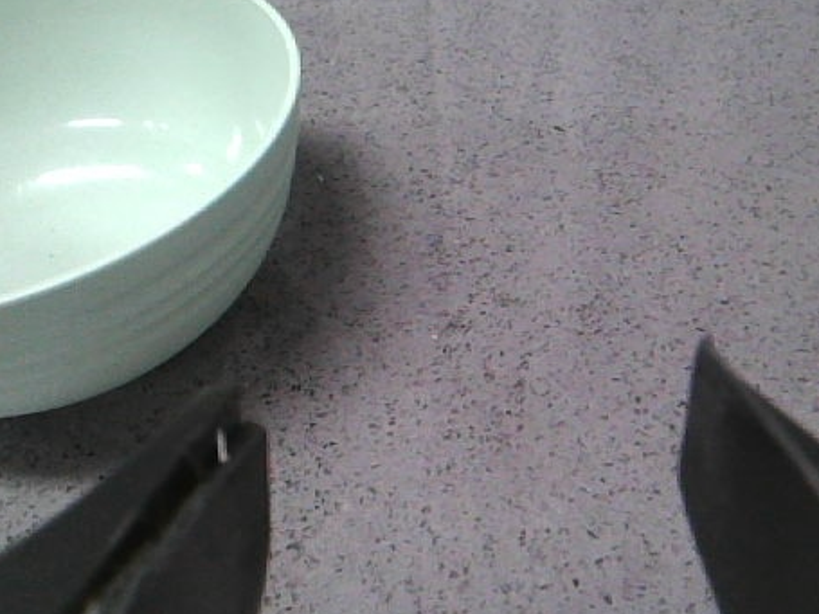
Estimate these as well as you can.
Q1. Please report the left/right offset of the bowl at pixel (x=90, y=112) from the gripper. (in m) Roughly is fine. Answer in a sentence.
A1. The lateral offset of the bowl at pixel (x=90, y=112) from the gripper fingertips is 0.16 meters left.

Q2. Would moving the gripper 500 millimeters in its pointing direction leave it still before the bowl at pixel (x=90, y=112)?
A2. No

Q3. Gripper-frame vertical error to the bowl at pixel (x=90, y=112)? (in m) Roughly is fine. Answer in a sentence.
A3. The gripper's vertical error to the bowl at pixel (x=90, y=112), expressed in its own frame, is 0.03 meters down.

